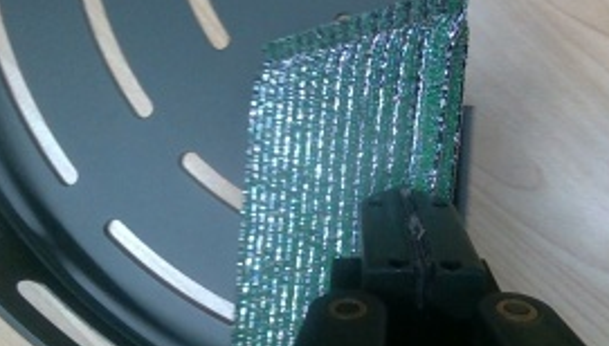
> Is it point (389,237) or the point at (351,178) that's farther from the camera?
the point at (351,178)
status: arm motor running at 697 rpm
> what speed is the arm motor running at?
the arm motor is running at 697 rpm.
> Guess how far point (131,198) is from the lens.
20.1 centimetres
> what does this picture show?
it shows a shiny green and silver ridged piece by a dark gripper, with a dark slotted round pan or tray behind it on a light wood-look surface.
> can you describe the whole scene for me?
a dark gripper is at the bottom right, by a shiny green and silver ridged piece that looks like a scouring pad or woven material. behind it on the left is a dark round pan or tray with long curved slots cut through it. it's all over a pale wood-look surface.
